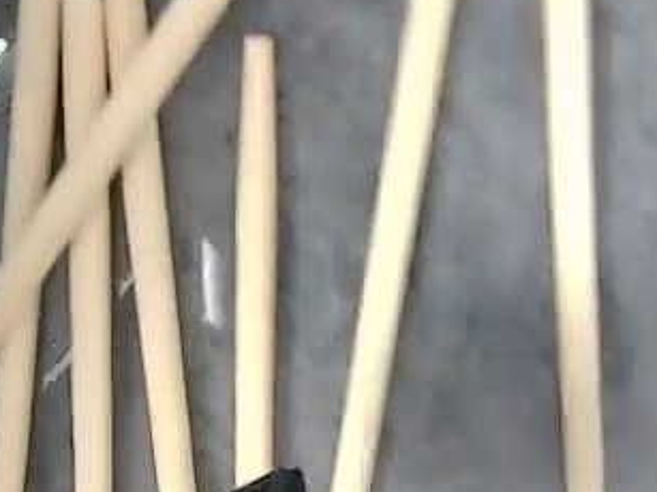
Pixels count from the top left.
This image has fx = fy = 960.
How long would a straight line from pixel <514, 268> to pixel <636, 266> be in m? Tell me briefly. Roughly 0.018 meters.
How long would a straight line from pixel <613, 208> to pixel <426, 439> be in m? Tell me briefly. Roughly 0.046 meters.
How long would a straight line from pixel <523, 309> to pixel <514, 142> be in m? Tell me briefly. Roughly 0.025 meters.
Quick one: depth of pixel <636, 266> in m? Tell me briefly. Estimated at 0.142 meters.
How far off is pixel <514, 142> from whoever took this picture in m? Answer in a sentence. I'd estimate 0.139 meters.
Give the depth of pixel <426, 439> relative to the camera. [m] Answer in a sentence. The camera is 0.150 meters from pixel <426, 439>.
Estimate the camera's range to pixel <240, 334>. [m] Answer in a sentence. Pixel <240, 334> sits about 0.144 meters away.
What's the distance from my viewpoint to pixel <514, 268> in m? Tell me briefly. Roughly 0.143 meters.
